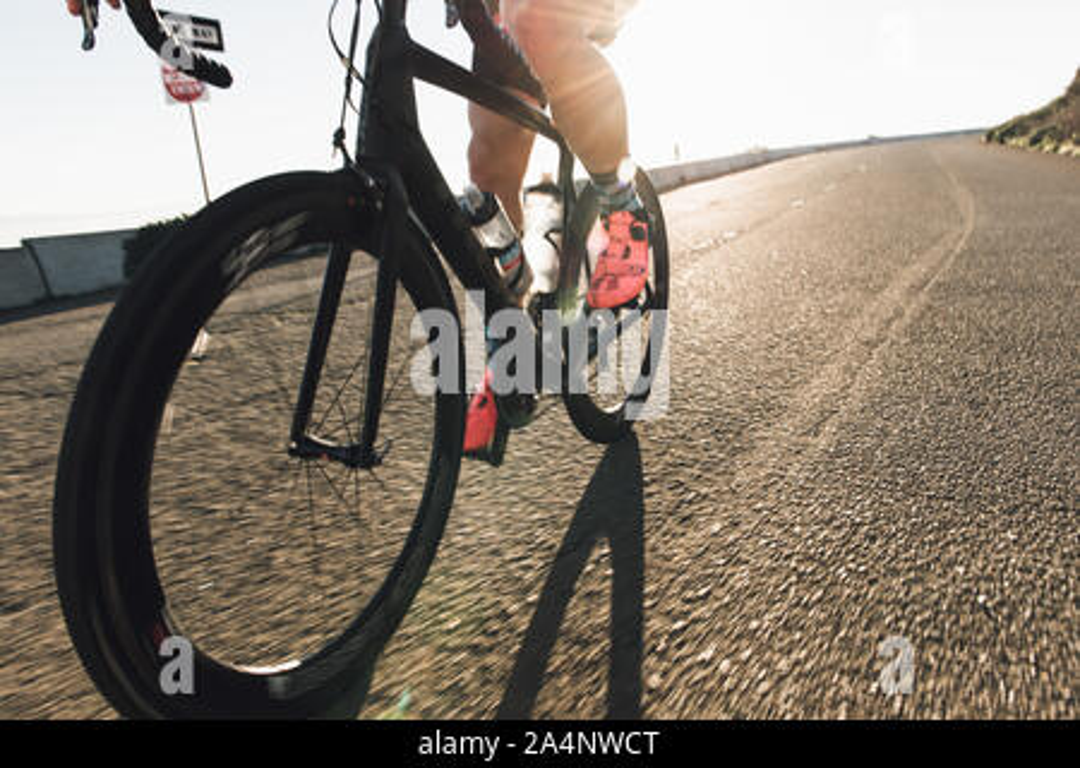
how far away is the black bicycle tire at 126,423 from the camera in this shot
80.0 cm
